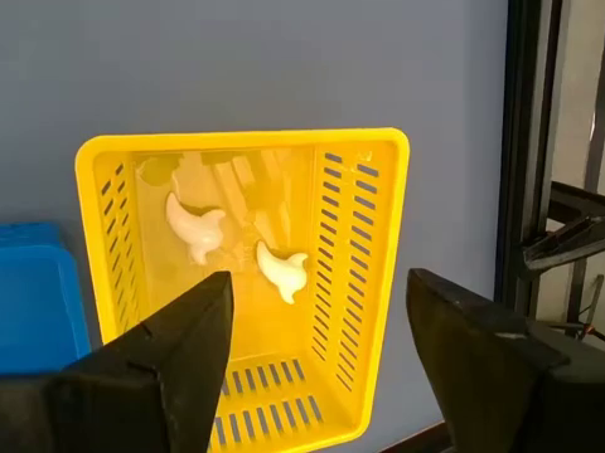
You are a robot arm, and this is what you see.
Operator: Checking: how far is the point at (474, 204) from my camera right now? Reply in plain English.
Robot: The depth is 25.5 centimetres.
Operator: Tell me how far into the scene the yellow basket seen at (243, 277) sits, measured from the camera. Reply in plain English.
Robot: 21.2 centimetres.
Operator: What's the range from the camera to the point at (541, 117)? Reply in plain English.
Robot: It's roughly 23.0 centimetres from the lens.
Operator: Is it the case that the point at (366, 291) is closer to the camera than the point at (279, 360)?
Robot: yes
